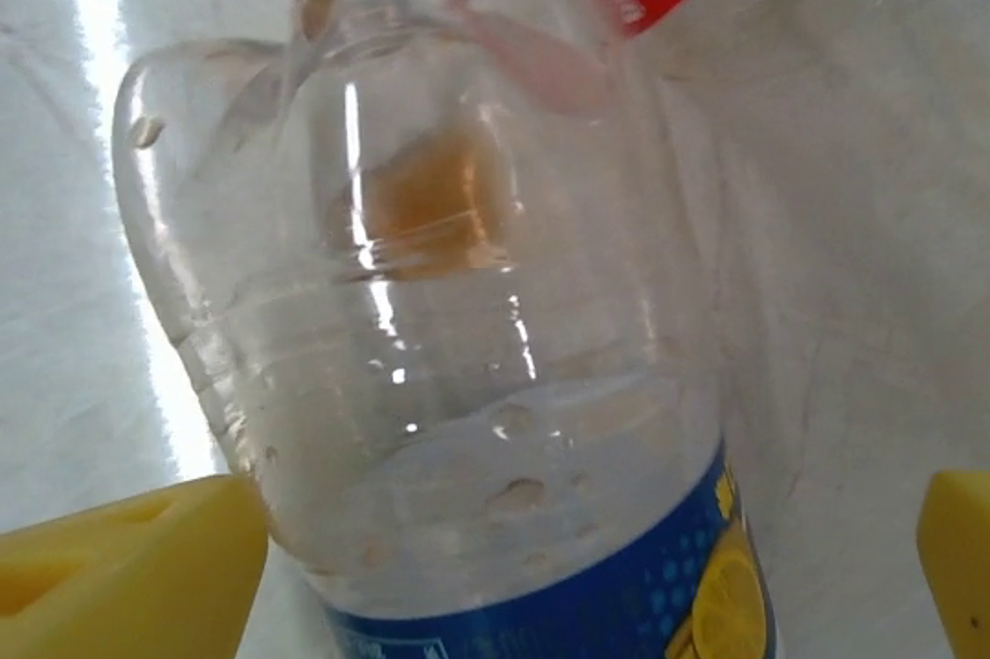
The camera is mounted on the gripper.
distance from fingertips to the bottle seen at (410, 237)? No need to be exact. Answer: 0.04 m.
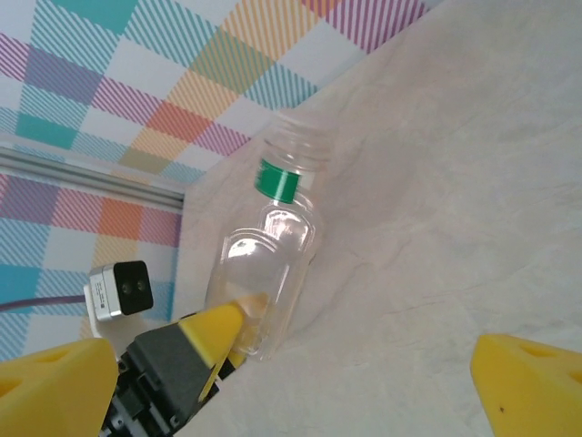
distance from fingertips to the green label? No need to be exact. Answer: 0.12 m.
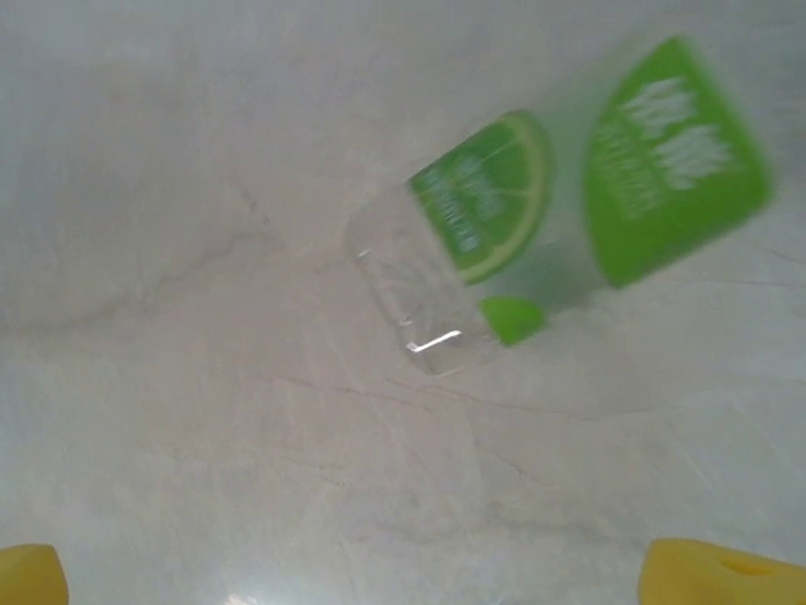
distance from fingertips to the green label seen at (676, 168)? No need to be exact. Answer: 0.11 m.
